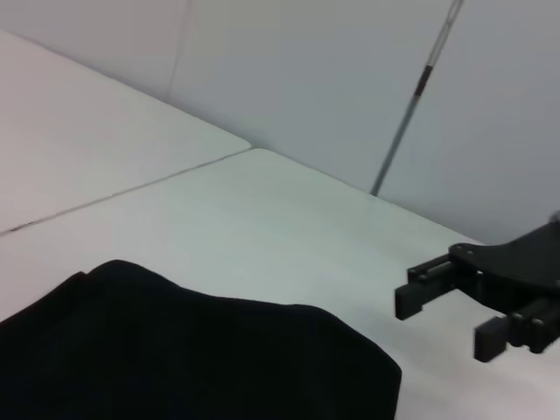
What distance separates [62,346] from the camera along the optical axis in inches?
13.15

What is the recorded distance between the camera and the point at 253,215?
0.61 meters

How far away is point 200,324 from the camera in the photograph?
38.4 centimetres

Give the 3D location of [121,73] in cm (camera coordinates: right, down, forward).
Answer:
(-26.2, -24.1, 92.2)

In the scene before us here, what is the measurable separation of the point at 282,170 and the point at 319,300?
12.94 inches

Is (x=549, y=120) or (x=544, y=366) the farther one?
(x=549, y=120)

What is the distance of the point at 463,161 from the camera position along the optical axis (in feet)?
2.44

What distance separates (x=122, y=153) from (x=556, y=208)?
1.871 feet

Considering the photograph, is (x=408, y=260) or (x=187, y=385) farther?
(x=408, y=260)

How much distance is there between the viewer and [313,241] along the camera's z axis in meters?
0.59

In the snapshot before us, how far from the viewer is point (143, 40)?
34.77 inches

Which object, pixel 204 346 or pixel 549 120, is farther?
pixel 549 120

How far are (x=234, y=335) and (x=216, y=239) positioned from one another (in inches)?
6.36

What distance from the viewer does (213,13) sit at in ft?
2.68

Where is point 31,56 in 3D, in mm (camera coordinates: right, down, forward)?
(-397, -257, 881)

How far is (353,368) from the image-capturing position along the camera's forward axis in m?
0.39

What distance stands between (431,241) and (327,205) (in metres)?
0.15

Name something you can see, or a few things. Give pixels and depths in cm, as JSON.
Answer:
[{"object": "black shirt", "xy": [176, 351], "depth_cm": 35.5}, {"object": "thin dark pole", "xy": [411, 105], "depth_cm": 74.6}]
